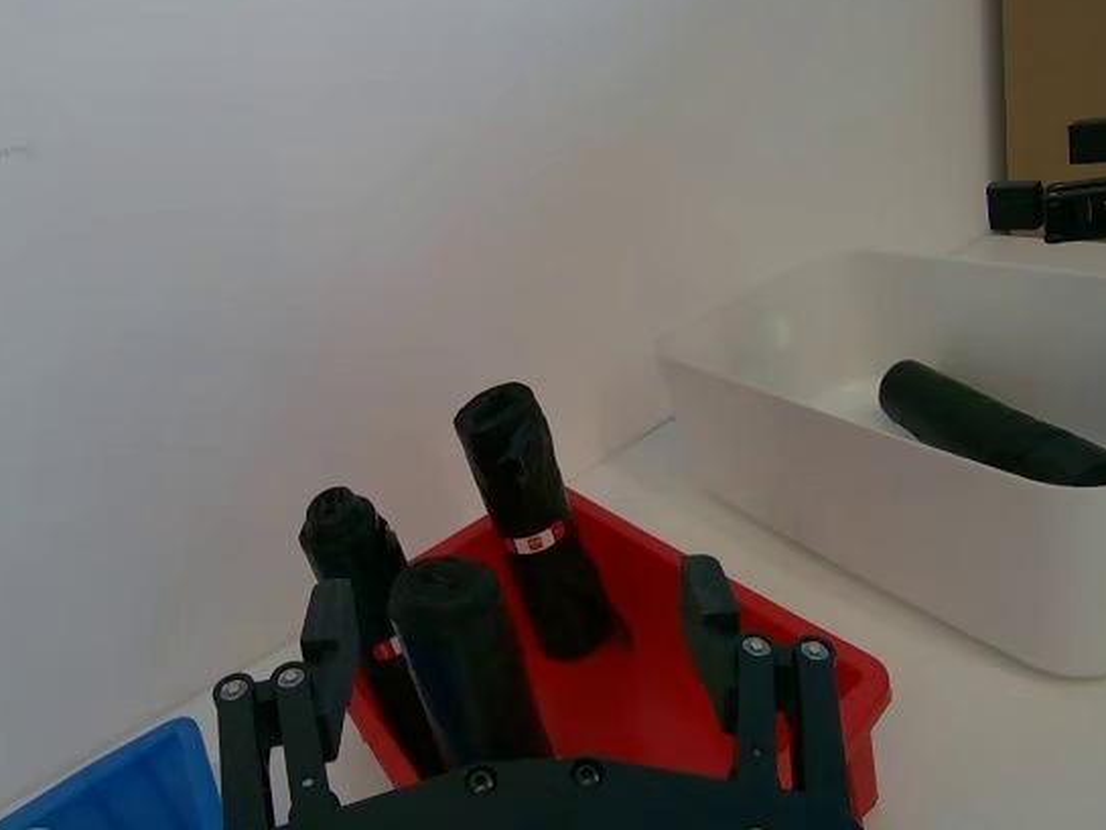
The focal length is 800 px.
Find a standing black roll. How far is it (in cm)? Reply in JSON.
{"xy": [465, 666], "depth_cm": 27.0}
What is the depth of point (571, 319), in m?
0.600
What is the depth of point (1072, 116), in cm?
74.2
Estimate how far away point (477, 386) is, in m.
0.570
